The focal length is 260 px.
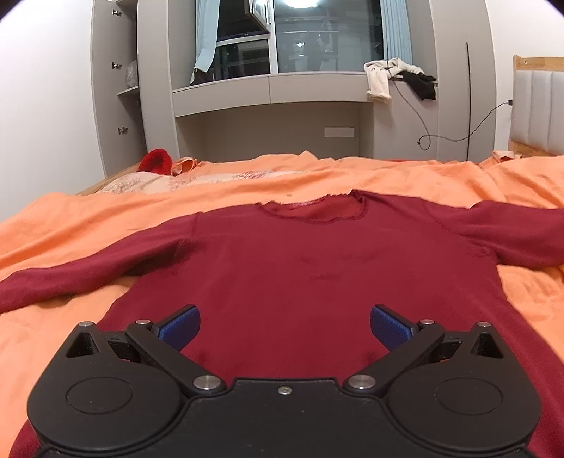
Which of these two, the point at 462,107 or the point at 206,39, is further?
the point at 206,39

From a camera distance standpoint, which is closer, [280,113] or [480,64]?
[480,64]

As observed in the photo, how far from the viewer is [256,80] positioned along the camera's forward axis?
1472mm

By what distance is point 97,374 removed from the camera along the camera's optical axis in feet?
0.18

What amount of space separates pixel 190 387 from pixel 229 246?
0.27 meters

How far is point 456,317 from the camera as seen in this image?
0.610 ft

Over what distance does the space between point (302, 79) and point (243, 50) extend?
3.431 ft

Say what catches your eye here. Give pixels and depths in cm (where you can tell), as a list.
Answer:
- padded headboard (539, 106)
- orange bedspread (88, 218): 41.0 cm
- hanging cable (457, 140)

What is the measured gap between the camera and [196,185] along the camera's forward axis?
22.86 inches

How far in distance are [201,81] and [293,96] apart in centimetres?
75.9

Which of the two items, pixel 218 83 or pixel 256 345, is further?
pixel 218 83

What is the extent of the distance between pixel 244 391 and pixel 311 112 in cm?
226.9

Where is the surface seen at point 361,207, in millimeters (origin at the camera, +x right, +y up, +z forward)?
(115, 58, 403)

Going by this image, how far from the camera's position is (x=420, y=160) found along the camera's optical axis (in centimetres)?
158.3

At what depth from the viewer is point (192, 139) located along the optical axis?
190.8 centimetres

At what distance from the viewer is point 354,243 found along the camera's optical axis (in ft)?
1.04

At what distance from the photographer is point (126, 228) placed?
406 mm

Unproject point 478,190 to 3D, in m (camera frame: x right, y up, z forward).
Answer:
(0.409, 0.118, 0.452)
